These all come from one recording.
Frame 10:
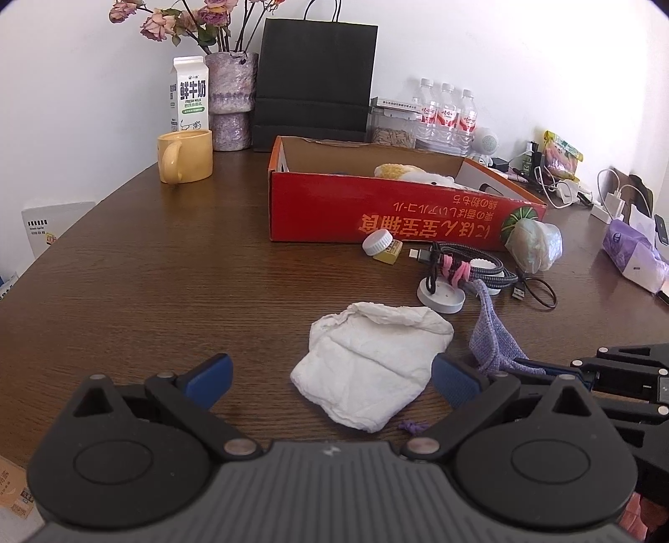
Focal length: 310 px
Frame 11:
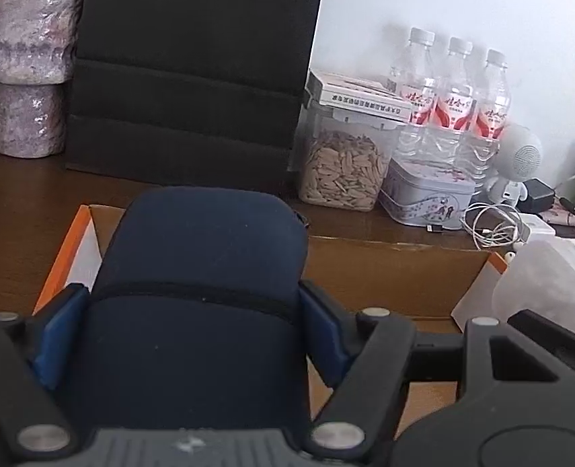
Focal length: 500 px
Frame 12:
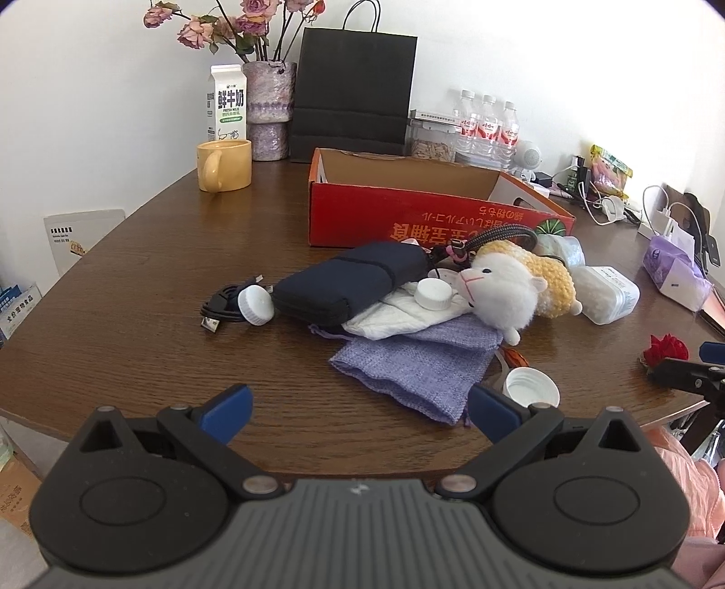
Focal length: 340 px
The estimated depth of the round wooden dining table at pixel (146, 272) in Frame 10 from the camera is 24.1 cm.
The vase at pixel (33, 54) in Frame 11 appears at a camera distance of 45.5 cm.
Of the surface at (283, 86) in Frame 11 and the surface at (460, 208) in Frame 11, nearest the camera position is the surface at (283, 86) in Frame 11.
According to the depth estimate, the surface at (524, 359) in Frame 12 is 22.0 cm from the camera.
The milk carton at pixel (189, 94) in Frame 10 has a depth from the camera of 50.8 cm.
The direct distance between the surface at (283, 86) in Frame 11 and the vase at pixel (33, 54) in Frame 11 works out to 27.1 cm.
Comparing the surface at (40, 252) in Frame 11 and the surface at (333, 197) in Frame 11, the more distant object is the surface at (333, 197) in Frame 11.
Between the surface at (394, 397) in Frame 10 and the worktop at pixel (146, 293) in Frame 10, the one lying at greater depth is the worktop at pixel (146, 293) in Frame 10.
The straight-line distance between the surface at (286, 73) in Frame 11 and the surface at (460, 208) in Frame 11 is 27.5 cm.
